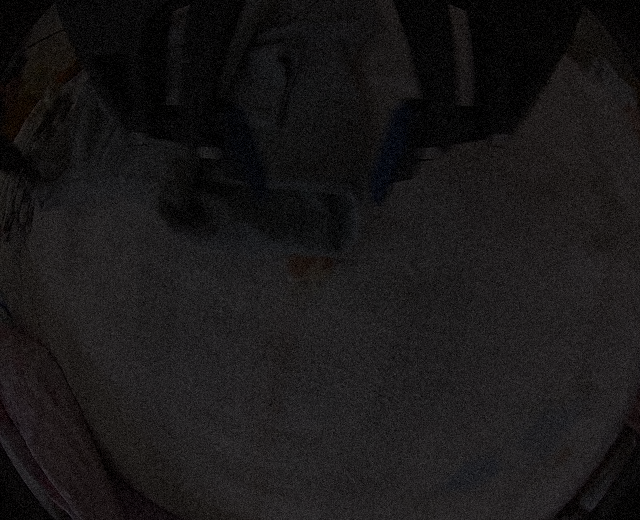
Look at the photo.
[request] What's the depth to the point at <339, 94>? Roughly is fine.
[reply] 14 centimeters
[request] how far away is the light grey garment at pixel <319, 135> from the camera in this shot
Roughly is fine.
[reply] 14 centimeters
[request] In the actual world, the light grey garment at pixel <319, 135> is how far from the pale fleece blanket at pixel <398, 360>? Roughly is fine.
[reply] 15 centimeters
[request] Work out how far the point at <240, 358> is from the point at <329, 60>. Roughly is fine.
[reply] 23 centimeters
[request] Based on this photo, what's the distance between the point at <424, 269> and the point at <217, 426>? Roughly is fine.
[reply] 19 centimeters
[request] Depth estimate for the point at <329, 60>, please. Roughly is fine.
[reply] 14 centimeters
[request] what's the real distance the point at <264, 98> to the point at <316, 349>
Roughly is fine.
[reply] 18 centimeters
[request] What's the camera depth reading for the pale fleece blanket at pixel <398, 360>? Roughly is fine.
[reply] 14 centimeters
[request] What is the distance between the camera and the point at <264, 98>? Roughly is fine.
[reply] 15 centimeters
